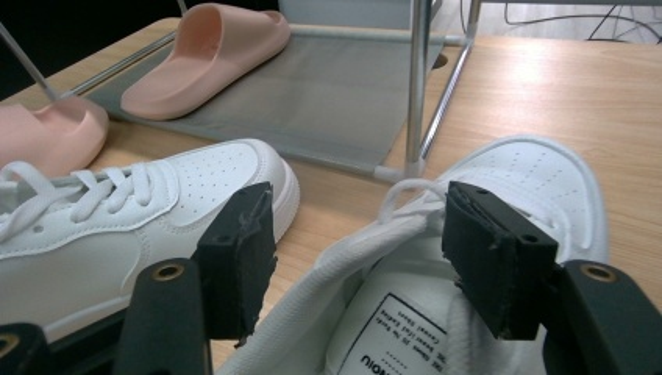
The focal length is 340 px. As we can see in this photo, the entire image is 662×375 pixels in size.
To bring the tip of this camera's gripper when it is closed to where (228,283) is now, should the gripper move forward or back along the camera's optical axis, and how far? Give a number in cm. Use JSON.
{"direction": "back", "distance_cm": 4.2}

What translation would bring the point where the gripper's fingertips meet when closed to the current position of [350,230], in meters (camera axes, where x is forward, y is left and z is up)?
(0.136, -0.006, -0.025)

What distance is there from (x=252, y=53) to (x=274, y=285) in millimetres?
320

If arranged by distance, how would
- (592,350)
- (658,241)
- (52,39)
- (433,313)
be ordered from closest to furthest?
1. (592,350)
2. (433,313)
3. (658,241)
4. (52,39)

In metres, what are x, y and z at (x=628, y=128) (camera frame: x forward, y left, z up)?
(0.287, -0.254, 0.049)

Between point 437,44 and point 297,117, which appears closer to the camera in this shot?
point 297,117

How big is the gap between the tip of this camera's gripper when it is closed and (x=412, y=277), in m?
0.05

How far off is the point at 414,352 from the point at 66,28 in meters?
1.35

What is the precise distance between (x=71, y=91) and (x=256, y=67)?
0.876ft

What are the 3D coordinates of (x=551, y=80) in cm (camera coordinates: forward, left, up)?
(35.0, -23.0, 11.0)

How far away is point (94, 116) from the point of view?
0.35m

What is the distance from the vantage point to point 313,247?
24.2cm

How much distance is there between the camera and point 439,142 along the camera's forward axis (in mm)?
303

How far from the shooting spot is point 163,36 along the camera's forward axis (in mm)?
585

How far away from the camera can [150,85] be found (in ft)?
1.27

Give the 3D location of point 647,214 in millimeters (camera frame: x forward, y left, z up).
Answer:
(228, -214, -19)

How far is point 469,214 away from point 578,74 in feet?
1.21

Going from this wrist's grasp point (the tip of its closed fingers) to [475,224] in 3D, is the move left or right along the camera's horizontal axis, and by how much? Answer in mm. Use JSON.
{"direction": "right", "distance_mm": 27}

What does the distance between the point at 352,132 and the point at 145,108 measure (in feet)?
0.74

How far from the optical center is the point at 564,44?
395mm

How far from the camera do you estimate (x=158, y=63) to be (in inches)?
19.99

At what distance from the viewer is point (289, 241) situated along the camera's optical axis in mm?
248

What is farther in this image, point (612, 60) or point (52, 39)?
point (52, 39)

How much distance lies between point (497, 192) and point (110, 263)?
0.20m

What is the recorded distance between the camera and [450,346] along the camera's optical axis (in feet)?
0.28

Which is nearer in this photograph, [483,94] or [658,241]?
[658,241]

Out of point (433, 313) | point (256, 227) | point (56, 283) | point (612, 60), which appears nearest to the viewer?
point (256, 227)
